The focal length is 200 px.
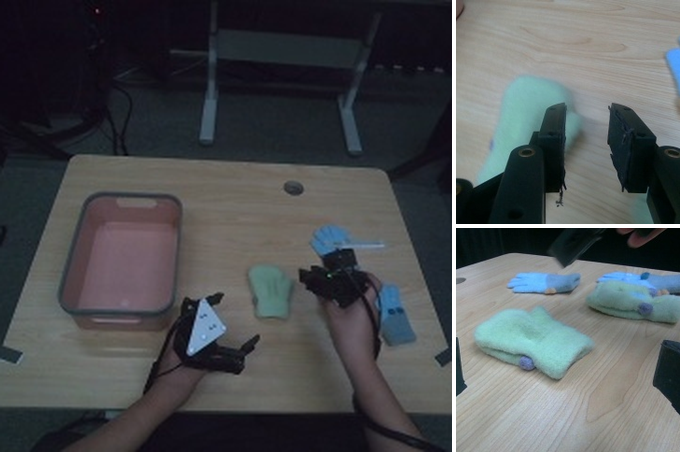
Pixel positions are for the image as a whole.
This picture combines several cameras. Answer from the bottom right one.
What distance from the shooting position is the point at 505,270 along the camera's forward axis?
1.496 feet

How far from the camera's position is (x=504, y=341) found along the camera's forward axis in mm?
191

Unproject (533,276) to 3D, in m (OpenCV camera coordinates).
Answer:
(-0.066, -0.118, 0.375)

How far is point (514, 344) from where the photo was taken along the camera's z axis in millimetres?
189

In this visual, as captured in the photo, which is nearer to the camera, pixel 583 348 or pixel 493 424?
pixel 493 424

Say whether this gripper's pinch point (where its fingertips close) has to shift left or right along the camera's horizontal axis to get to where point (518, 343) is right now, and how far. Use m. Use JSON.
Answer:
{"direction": "left", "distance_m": 0.040}

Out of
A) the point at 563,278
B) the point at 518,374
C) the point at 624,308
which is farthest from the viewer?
the point at 563,278

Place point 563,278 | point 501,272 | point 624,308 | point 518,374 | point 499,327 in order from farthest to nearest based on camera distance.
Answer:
point 501,272
point 563,278
point 624,308
point 499,327
point 518,374

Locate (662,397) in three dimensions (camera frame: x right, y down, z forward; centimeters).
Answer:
(7.1, 4.4, 16.6)

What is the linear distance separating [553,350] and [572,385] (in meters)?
0.04

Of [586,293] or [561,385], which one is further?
[586,293]

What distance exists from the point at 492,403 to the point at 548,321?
106 millimetres

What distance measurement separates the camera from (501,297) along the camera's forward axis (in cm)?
32.8

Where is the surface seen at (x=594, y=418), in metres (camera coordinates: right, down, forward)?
(0.018, 0.056, 0.149)

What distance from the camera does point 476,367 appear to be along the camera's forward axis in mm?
188

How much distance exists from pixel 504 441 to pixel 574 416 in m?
0.05

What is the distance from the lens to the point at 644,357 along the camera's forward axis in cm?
20.5

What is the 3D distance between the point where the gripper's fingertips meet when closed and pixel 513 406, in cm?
6.9

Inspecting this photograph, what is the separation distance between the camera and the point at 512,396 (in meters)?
0.16

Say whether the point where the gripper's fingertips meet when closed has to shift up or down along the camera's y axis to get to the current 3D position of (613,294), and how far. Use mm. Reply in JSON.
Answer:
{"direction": "up", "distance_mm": 64}

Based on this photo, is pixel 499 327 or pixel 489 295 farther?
pixel 489 295

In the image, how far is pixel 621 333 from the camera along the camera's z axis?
0.24 m

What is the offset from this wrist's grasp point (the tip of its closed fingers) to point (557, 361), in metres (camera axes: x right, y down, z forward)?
(-0.003, 0.010, 0.060)

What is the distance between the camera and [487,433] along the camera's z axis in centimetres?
13.4

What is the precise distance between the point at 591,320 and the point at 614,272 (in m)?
0.17

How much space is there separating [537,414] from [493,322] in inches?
4.36

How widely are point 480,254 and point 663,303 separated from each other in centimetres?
141.0
